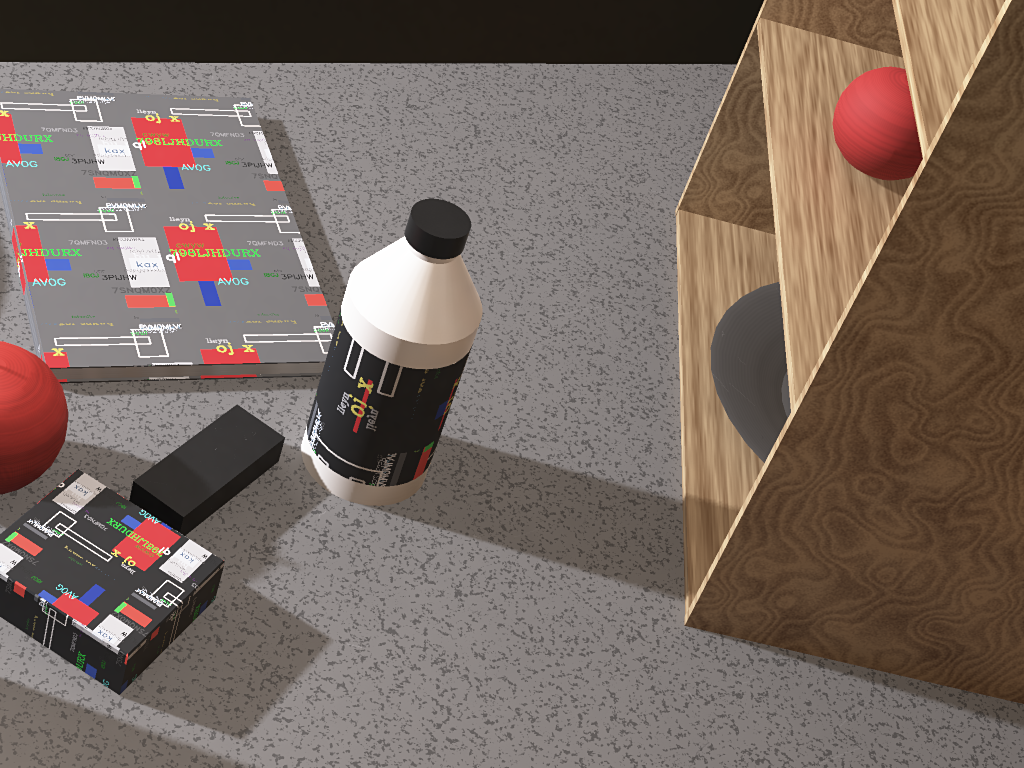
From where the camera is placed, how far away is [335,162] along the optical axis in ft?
3.947

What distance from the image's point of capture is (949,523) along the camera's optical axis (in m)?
0.932

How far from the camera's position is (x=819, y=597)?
972mm

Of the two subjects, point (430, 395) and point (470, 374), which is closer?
point (430, 395)

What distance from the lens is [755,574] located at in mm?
963

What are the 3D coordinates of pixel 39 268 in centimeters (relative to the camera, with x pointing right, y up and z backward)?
(-25.9, 6.3, -103.7)

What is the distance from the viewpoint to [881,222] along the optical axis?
103.1cm

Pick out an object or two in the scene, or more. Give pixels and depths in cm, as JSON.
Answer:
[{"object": "block", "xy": [208, 470], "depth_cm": 95.3}, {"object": "box", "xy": [102, 580], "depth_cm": 86.9}]

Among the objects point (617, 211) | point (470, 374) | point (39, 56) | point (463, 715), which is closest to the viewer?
point (463, 715)

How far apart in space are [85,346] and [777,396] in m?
0.409

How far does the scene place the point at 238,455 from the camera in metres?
0.967

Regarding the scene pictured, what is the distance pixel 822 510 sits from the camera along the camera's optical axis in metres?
0.931

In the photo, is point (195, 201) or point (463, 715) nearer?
point (463, 715)

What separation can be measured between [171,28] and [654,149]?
519 millimetres

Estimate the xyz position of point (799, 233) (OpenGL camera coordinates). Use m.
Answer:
(0.152, 0.080, -1.001)

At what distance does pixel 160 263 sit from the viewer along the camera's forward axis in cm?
106.8

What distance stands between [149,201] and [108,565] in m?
0.299

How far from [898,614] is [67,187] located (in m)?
0.526
